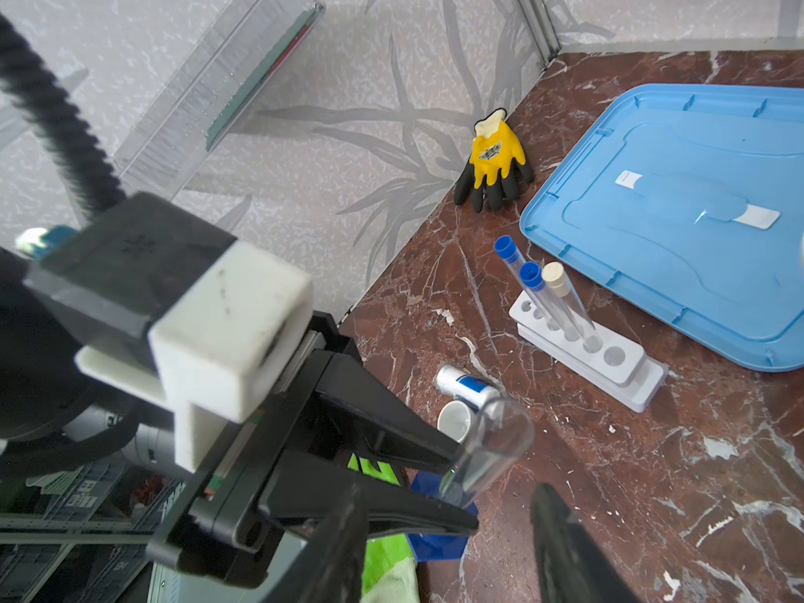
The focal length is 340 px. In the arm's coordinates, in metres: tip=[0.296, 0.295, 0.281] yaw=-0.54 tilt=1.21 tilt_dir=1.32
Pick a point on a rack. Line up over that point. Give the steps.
Rack: at (585, 359)
Where the gripper would land: (646, 545)
Error right in the picture ≈ 0.003 m
Error up in the picture ≈ 0.130 m
Picture right, in the arm's axes = (cos(yaw), sin(yaw)) = (cos(-0.54), sin(-0.54)) = (0.858, -0.514)
Picture up, in the arm's axes = (-sin(yaw), cos(yaw)) = (0.514, 0.858)
Move = error right × picture right + error up × picture up = 0.003 × (0.858, -0.514) + 0.130 × (0.514, 0.858) = (0.069, 0.110) m
Goal = tip + move = (0.296, 0.295) + (0.069, 0.110) = (0.365, 0.405) m
Length of the move = √(0.069² + 0.110²) = 0.130 m
Lined up before moving (within 0.02 m)? 0.130 ≥ 0.02, so no
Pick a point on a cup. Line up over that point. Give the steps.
Cup: at (455, 419)
Where the gripper would land: (646, 545)
Error right in the picture ≈ -0.158 m
Error up in the picture ≈ 0.119 m
Picture right, in the arm's axes = (cos(yaw), sin(yaw)) = (cos(-0.54), sin(-0.54)) = (0.858, -0.514)
Picture up, in the arm's axes = (-sin(yaw), cos(yaw)) = (0.514, 0.858)
Move = error right × picture right + error up × picture up = -0.158 × (0.858, -0.514) + 0.119 × (0.514, 0.858) = (-0.074, 0.183) m
Goal = tip + move = (0.296, 0.295) + (-0.074, 0.183) = (0.222, 0.478) m
Length of the move = √((-0.074)² + 0.183²) = 0.197 m
Lined up before moving (within 0.02 m)? 0.197 ≥ 0.02, so no
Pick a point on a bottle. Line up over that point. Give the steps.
Bottle: at (465, 385)
Where the gripper would land: (646, 545)
Error right in the picture ≈ -0.141 m
Error up in the picture ≈ 0.153 m
Picture right, in the arm's axes = (cos(yaw), sin(yaw)) = (cos(-0.54), sin(-0.54)) = (0.858, -0.514)
Picture up, in the arm's axes = (-sin(yaw), cos(yaw)) = (0.514, 0.858)
Move = error right × picture right + error up × picture up = -0.141 × (0.858, -0.514) + 0.153 × (0.514, 0.858) = (-0.042, 0.204) m
Goal = tip + move = (0.296, 0.295) + (-0.042, 0.204) = (0.254, 0.499) m
Length of the move = √((-0.042)² + 0.204²) = 0.208 m
Lined up before moving (within 0.02 m)? 0.208 ≥ 0.02, so no
